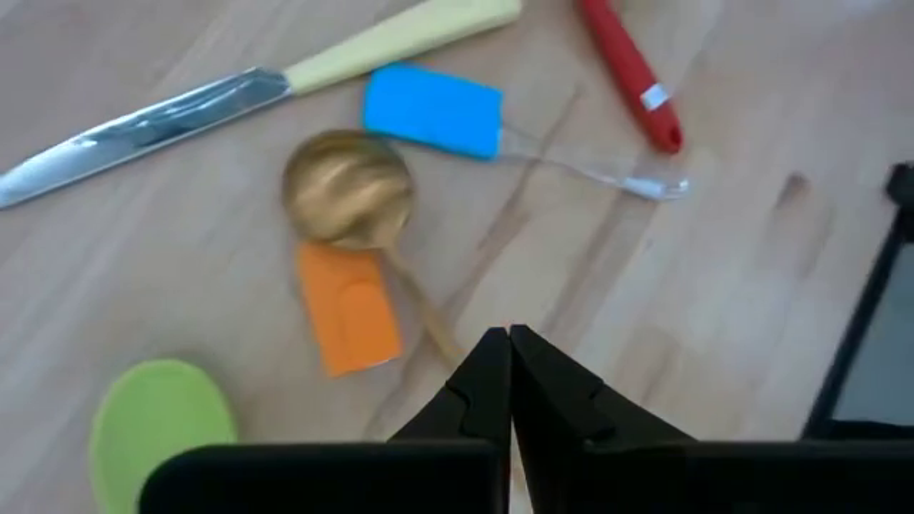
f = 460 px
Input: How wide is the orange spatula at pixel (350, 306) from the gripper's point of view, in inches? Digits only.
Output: 1.3
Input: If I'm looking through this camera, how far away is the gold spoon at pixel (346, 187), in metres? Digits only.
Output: 0.189
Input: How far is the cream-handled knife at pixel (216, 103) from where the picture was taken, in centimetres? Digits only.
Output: 17.6
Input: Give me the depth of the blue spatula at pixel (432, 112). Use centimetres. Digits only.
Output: 19.8
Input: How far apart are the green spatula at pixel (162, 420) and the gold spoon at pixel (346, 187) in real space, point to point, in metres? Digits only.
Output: 0.108
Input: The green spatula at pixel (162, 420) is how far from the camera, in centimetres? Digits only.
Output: 16.1
